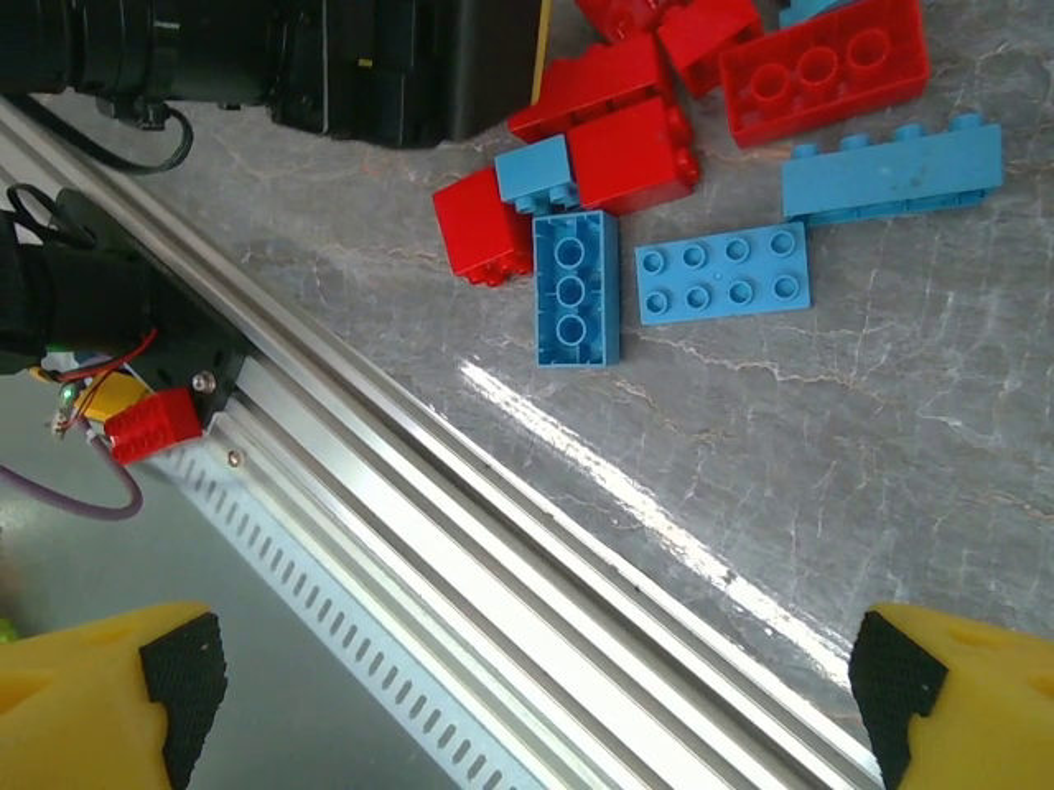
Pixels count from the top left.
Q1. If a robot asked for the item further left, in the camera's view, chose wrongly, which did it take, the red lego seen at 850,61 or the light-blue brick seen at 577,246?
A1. the red lego

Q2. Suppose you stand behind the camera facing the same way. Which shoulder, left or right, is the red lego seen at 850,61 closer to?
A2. right

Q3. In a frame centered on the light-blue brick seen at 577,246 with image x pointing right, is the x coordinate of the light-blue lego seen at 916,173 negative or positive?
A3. positive

